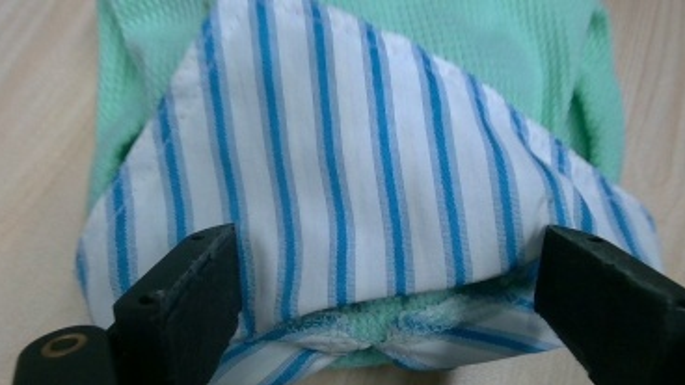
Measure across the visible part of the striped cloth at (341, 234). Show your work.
Physical size ≈ 10.5 cm
Edges: (150, 120), (537, 351)
Size in the image = sqrt((537 - 150)^2 + (351 - 120)^2) = 451 px
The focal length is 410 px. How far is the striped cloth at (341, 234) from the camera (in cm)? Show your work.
Distance = focal length * physical size / size in the image = 410 * 10.5 / 451 = 9.5 cm
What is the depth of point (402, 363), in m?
0.106
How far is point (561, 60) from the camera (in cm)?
10.5
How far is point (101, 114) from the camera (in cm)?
12.7
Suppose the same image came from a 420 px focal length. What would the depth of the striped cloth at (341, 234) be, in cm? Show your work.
Distance = focal length * physical size / size in the image = 420 * 10.5 / 451 = 9.8 cm
